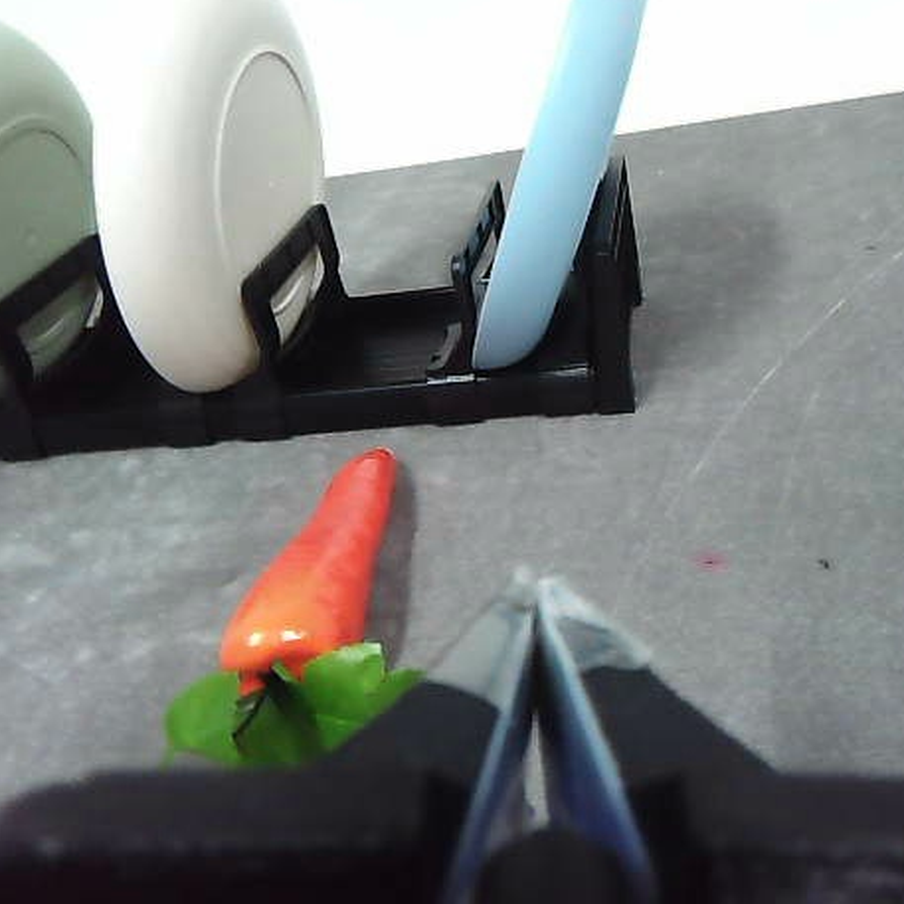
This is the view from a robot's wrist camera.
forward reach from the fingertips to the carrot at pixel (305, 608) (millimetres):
117
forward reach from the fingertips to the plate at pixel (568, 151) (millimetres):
204
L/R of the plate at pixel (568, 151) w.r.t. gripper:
right
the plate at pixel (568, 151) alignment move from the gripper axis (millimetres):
right by 11, up by 50
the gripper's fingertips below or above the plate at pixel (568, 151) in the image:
below
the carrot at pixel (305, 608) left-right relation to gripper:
left
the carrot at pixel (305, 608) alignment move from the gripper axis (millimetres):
left by 70, down by 77
